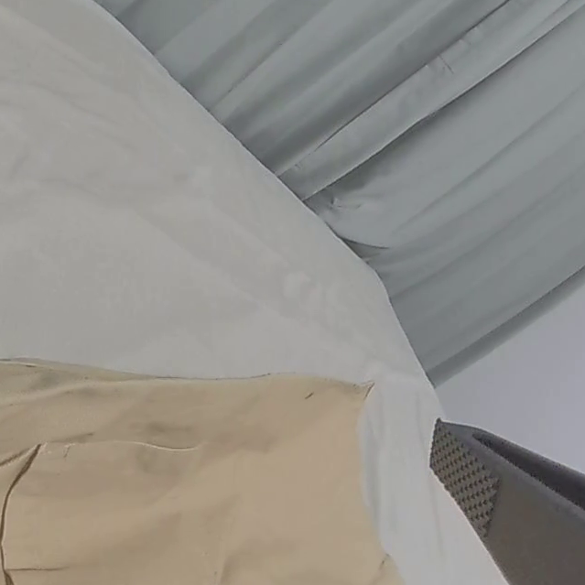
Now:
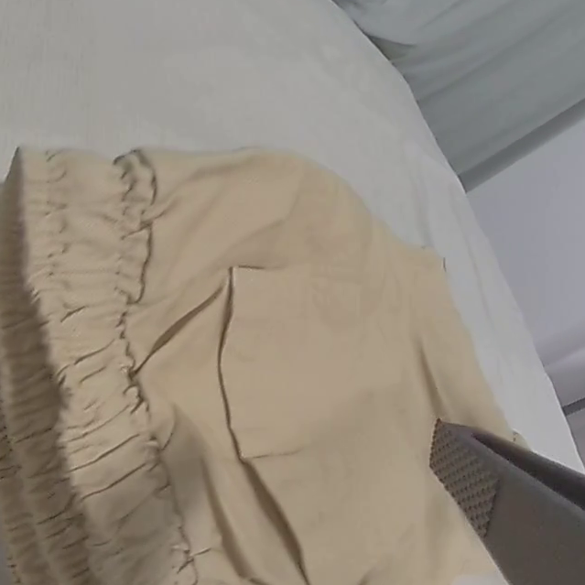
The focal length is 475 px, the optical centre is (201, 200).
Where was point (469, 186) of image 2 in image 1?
[439, 374]
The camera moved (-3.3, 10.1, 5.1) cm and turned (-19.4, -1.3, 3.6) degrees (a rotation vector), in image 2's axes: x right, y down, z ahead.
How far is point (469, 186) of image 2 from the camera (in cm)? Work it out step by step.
Match in image 1: (439, 374)
Lens distortion: too large to triangulate
Depth ≈ 199.6 cm
